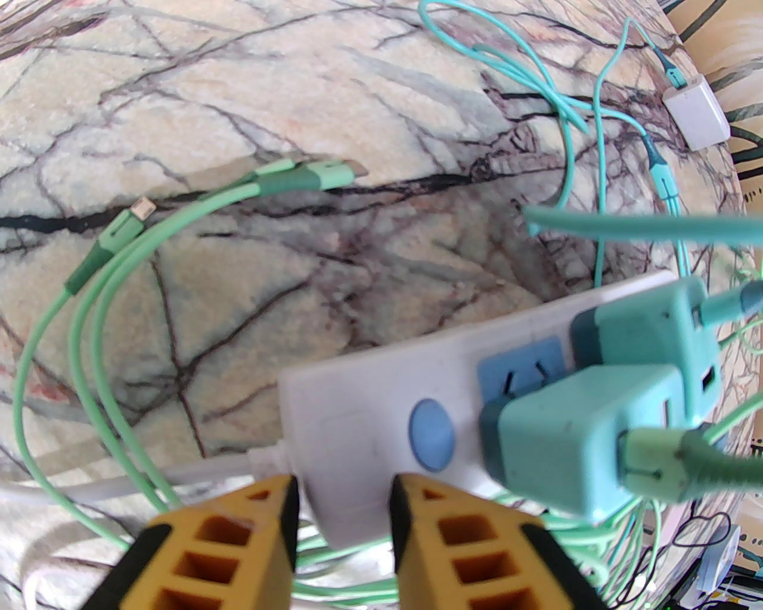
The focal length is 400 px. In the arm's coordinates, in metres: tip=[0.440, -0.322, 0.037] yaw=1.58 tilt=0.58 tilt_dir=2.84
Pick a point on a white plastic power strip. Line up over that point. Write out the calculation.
White plastic power strip: pixel (346, 407)
Where the gripper would land: (326, 477)
Gap right in the picture ≈ 0.004 m
Gap up in the picture ≈ 0.019 m
Picture right, in the arm's axes = (cos(yaw), sin(yaw)) = (cos(1.58), sin(1.58)) = (-0.009, 1.000)
Picture up, in the arm's axes = (-sin(yaw), cos(yaw)) = (-1.000, -0.009)
Move = gap right × picture right + gap up × picture up = 0.004 × (-0.009, 1.000) + 0.019 × (-1.000, -0.009) = (-0.019, 0.004) m
New position = tip + move = (0.440, -0.322) + (-0.019, 0.004) = (0.421, -0.318) m
Length of the move = √((-0.019)² + 0.004²) = 0.019 m
Already lined up (within 0.02 m)? 0.019 < 0.02, so yes
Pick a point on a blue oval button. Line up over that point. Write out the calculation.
Blue oval button: pixel (430, 426)
Where the gripper would land: (326, 477)
Gap right in the picture ≈ 0.026 m
Gap up in the picture ≈ 0.013 m
Picture right, in the arm's axes = (cos(yaw), sin(yaw)) = (cos(1.58), sin(1.58)) = (-0.009, 1.000)
Picture up, in the arm's axes = (-sin(yaw), cos(yaw)) = (-1.000, -0.009)
Move = gap right × picture right + gap up × picture up = 0.026 × (-0.009, 1.000) + 0.013 × (-1.000, -0.009) = (-0.013, 0.026) m
New position = tip + move = (0.440, -0.322) + (-0.013, 0.026) = (0.427, -0.296) m
Length of the move = √((-0.013)² + 0.026²) = 0.029 m
Already lined up (within 0.02 m)? 0.029 ≥ 0.02, so no
